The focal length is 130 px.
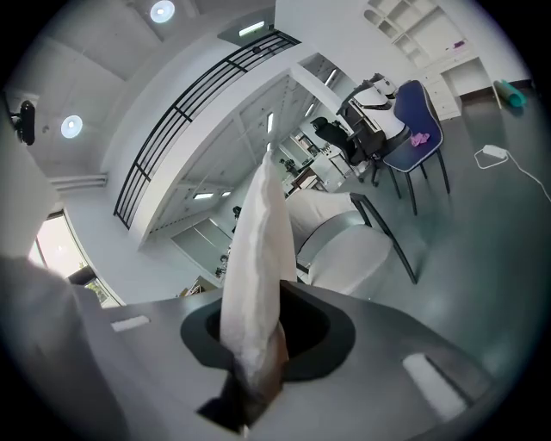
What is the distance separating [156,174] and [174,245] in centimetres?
242.7

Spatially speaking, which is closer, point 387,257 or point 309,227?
point 387,257

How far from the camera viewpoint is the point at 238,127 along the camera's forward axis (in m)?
2.713

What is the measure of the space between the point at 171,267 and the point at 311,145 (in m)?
6.524

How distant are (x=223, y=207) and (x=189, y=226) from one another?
161.2cm

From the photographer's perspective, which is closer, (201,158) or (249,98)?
(249,98)

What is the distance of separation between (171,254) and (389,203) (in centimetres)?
473.4

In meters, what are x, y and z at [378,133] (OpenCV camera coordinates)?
(1.376, -1.095, 1.245)

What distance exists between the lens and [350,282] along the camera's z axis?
441mm

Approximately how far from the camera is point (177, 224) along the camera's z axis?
13.618 ft

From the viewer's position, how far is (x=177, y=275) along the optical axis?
2818 millimetres

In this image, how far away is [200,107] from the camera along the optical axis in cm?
187.9

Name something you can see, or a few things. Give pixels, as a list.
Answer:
- cushion (258, 258)

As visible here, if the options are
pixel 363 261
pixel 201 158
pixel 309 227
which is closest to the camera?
pixel 363 261

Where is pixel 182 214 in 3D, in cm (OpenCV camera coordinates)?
(-331.9, -6.4, 417.3)

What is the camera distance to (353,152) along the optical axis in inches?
58.14

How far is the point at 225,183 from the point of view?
5.120 meters

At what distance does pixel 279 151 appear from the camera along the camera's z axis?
511.2 centimetres
